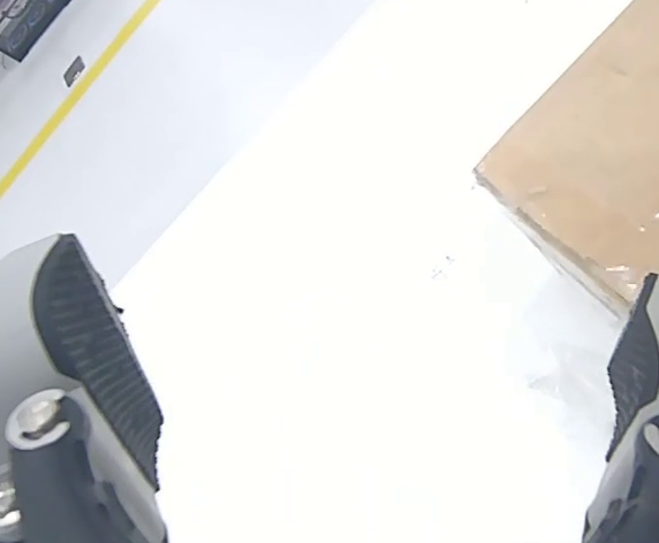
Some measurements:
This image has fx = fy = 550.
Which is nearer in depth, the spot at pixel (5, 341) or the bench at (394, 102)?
spot at pixel (5, 341)

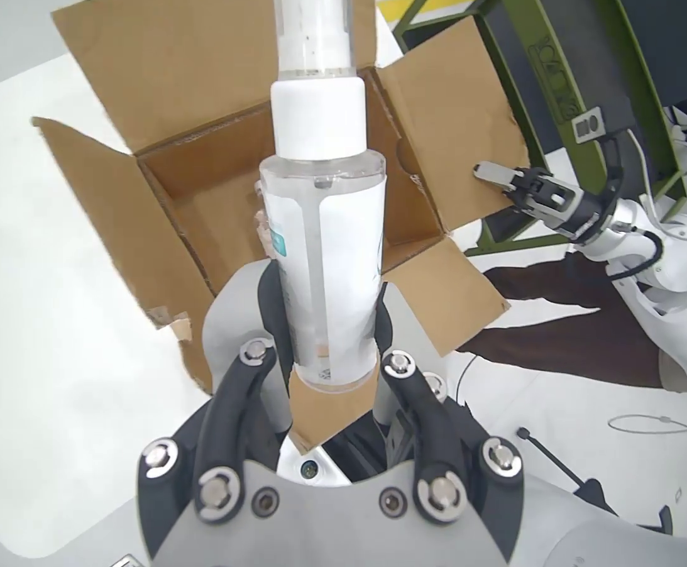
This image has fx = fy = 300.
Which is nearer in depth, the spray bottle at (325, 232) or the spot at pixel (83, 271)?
spray bottle at (325, 232)

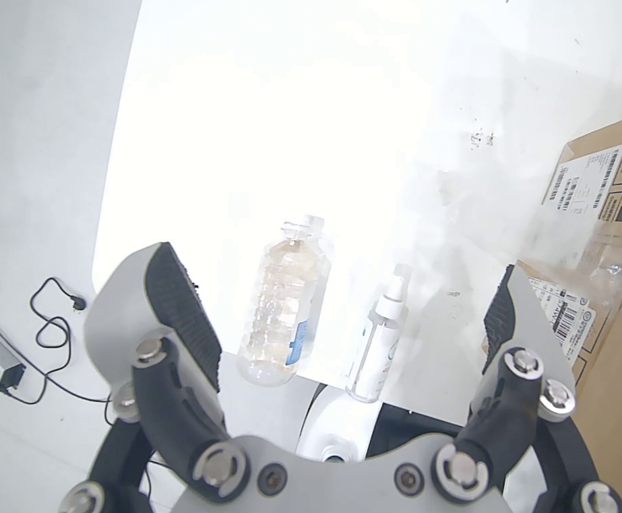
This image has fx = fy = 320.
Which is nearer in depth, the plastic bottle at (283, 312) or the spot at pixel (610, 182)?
spot at pixel (610, 182)

